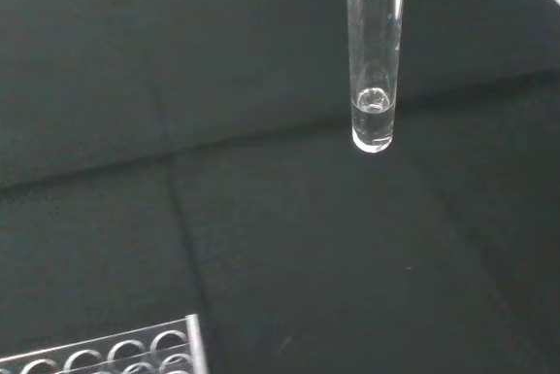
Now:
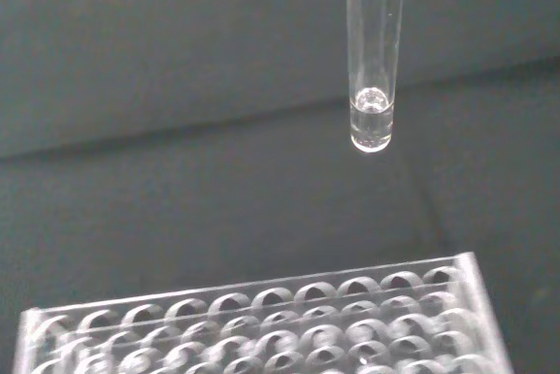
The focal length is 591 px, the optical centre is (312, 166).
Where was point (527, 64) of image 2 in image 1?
[298, 126]
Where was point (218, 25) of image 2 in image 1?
out of view
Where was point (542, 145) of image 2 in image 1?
[304, 201]
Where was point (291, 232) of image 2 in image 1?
[53, 303]
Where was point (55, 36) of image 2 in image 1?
out of view
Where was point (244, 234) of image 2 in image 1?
[1, 309]
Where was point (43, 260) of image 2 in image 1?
out of view
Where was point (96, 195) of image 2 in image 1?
out of view
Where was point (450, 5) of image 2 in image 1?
[234, 72]
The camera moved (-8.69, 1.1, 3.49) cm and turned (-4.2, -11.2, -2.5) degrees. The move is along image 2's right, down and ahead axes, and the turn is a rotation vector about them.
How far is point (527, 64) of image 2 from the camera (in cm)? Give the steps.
Match in image 1: (298, 126)
Lens distortion: small
Corrected for the turn = (298, 126) rotated by (4.2, 11.2, 2.5) degrees = (418, 83)
Parallax in x = 418 - 527 = -109 px
Pixels from centre = 418 - 312 = 106 px
Depth = (focal length × move right - pixels from centre × move ahead) / parallax = (591 × (-8.69) - 106 × 3.49) / (-109) = (-5135.79 - 369.94) / (-109) = -5505.73 / (-109) = 50.5 cm
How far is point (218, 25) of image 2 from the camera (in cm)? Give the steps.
Match in image 1: out of view, so can't triangulate
Depth ≈ 56.3 cm
